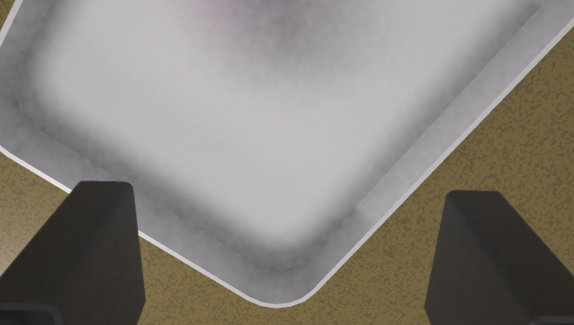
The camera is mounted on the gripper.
### Work out how far the tray at (x=264, y=95) is from the camera's viewpoint. Give it in cm.
The tray at (x=264, y=95) appears at a camera distance of 19.7 cm.

### Work out how far the spot at (x=418, y=28) is from the camera's viewpoint. Give it in cm.
The spot at (x=418, y=28) appears at a camera distance of 18.6 cm.

### Work out how far the spot at (x=168, y=131) is from the camera's viewpoint. Give it in cm.
The spot at (x=168, y=131) appears at a camera distance of 20.4 cm.

### Work out how far the spot at (x=456, y=156) is from the camera's viewpoint. Give it in cm.
The spot at (x=456, y=156) appears at a camera distance of 21.1 cm.

### Work out how far the spot at (x=334, y=183) is from the camera's viewpoint. Give it in cm.
The spot at (x=334, y=183) appears at a camera distance of 21.3 cm.

### Work out how far the spot at (x=2, y=153) is from the camera's viewpoint. Give it in cm.
The spot at (x=2, y=153) appears at a camera distance of 21.2 cm.

